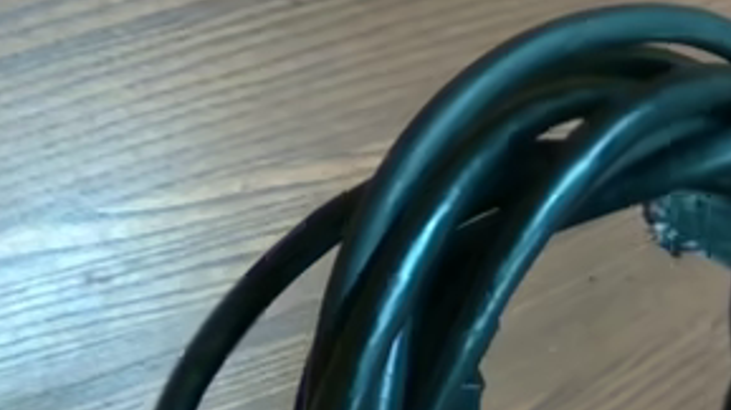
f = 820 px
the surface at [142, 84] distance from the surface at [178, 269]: 9.3 centimetres
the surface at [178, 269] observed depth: 38.8 centimetres
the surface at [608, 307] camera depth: 50.3 centimetres
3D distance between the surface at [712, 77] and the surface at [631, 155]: 1.4 centimetres
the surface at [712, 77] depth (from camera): 9.4 centimetres
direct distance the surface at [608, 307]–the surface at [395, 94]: 18.4 centimetres
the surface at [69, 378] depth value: 35.4 centimetres
